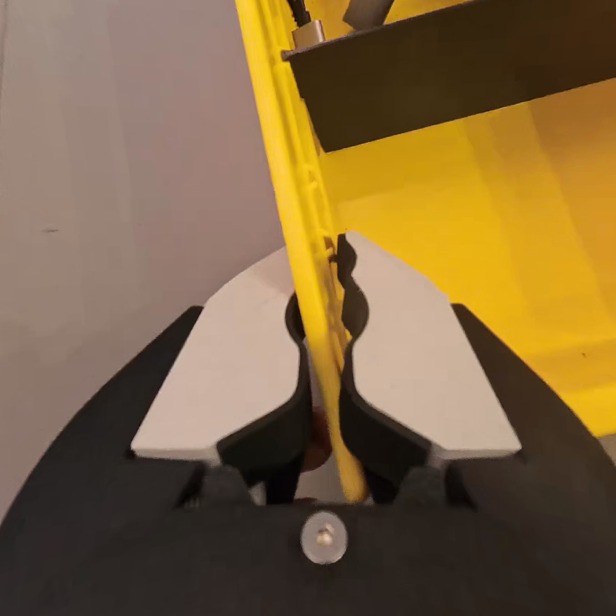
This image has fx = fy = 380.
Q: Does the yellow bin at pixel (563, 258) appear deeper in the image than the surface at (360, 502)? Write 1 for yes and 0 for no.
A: 1
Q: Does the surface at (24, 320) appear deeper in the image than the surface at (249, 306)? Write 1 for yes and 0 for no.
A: 1
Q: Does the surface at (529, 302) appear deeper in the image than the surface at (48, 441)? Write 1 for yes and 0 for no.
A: 0
